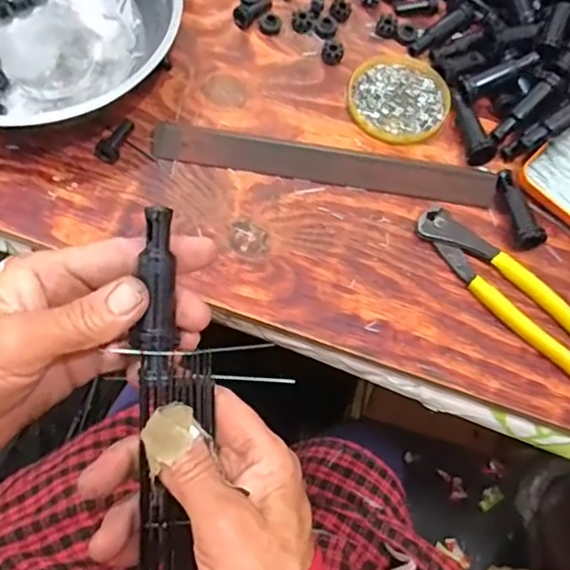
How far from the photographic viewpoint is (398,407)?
1.147 m

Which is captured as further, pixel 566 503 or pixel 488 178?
pixel 566 503

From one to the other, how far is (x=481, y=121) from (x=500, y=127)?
0.016 m

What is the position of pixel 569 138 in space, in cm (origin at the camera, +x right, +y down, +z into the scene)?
(23.6, -12.1, 49.6)

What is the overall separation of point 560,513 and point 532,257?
0.855 metres

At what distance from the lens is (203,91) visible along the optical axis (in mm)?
502

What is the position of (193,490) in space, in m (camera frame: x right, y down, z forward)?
(-0.040, 0.089, 0.261)

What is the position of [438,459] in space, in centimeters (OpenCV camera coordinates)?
(29.0, 33.0, 113.3)

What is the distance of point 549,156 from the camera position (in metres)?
0.490

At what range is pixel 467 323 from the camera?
436 mm

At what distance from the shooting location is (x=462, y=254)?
0.452m

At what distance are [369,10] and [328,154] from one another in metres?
0.181

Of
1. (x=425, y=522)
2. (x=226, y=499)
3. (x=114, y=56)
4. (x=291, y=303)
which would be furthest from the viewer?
(x=425, y=522)

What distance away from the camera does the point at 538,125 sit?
0.474 meters

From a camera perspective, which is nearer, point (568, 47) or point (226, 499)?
point (226, 499)

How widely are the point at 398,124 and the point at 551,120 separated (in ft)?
0.386

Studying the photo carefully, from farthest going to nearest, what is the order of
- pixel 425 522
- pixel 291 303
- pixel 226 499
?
1. pixel 425 522
2. pixel 291 303
3. pixel 226 499

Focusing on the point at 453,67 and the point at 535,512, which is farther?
the point at 535,512

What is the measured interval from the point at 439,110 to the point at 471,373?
0.741 ft

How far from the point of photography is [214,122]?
1.602ft

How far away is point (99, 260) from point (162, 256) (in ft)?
0.100

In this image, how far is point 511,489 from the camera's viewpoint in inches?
43.93

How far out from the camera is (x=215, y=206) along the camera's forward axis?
458mm
